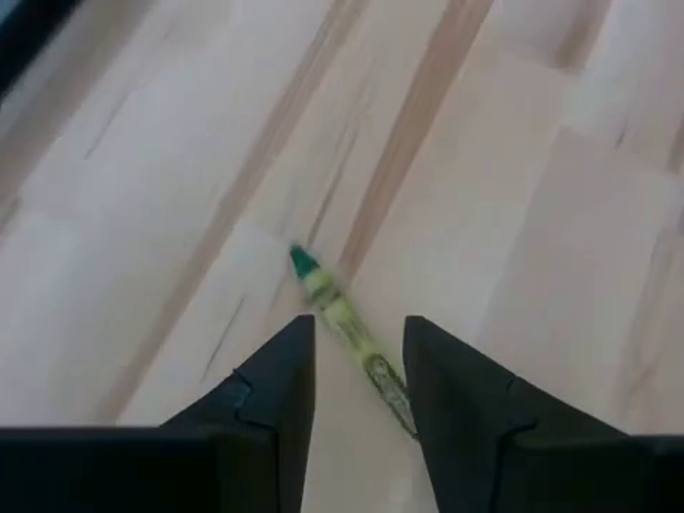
**The surface at <409, 208>: less than 100 millimetres from camera?**
no

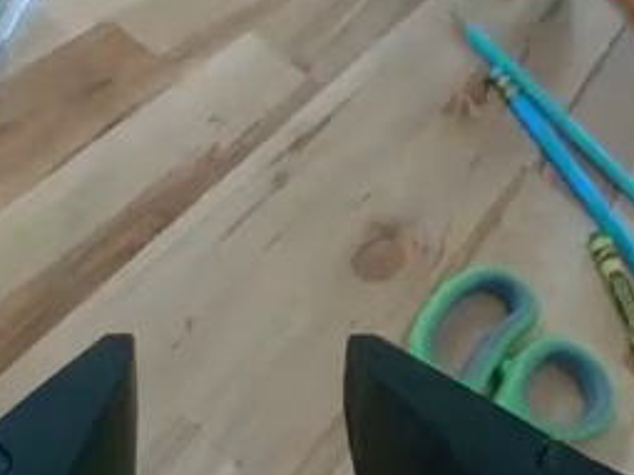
**The surface at <356, 38>: less than 810 millimetres from camera?**
yes

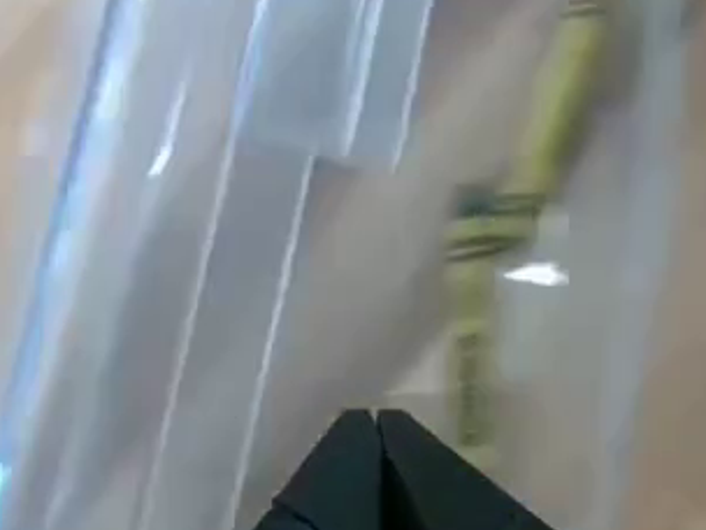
**The surface at <282, 449>: less than 400 millimetres from camera?**
yes

